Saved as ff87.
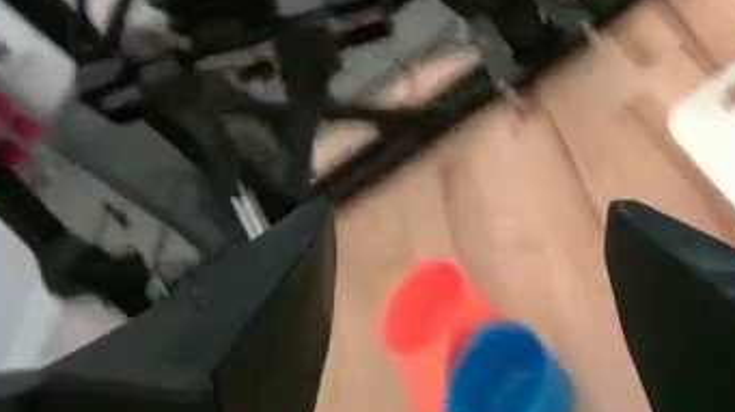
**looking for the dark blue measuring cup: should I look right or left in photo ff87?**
right

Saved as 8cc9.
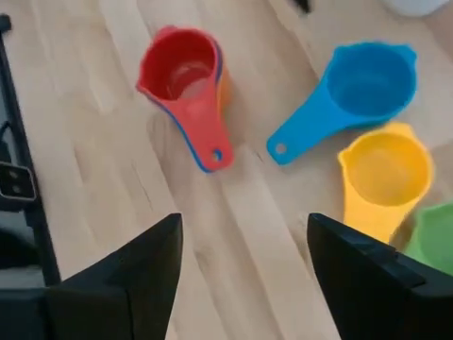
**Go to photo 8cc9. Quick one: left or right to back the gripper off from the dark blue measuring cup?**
left

